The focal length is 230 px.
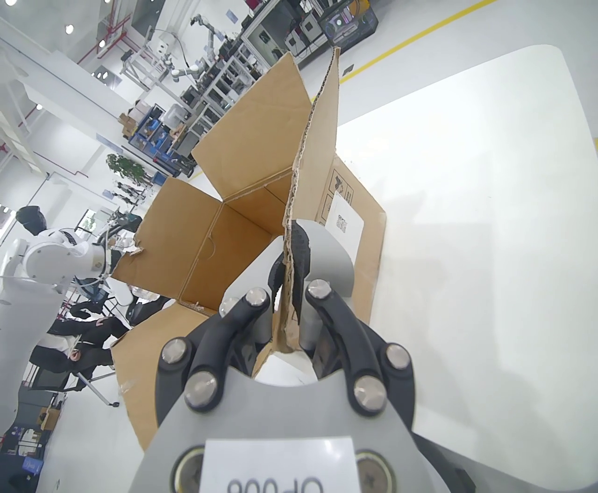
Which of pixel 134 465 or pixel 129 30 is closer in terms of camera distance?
pixel 134 465

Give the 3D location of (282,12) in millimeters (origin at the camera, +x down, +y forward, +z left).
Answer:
(-3122, 2832, 55)

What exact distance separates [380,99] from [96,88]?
5.95m

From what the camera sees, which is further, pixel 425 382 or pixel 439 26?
pixel 439 26

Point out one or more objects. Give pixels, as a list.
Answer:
- box (372, 235)

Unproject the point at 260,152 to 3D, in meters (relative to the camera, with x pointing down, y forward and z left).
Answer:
(-0.142, 0.359, 0.045)

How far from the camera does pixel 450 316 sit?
0.25 m

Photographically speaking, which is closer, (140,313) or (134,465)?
(134,465)

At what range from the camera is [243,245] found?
1.745 ft

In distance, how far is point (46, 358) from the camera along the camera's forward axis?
1754mm

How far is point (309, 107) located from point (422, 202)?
0.730 ft

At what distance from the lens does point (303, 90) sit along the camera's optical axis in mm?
262

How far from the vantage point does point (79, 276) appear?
0.44m

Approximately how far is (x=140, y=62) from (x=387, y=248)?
22.518ft

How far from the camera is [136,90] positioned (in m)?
5.13

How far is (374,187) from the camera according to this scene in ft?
1.38

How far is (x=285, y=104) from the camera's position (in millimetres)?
285

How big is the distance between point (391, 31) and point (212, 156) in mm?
2597
